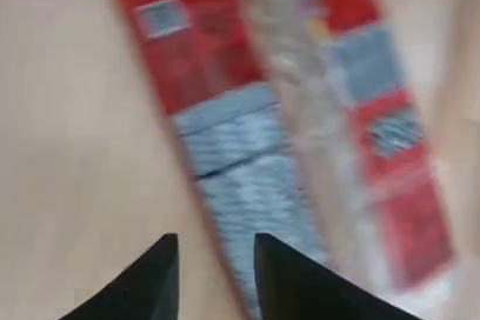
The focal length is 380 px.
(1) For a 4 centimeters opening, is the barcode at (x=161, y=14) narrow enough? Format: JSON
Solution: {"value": true}
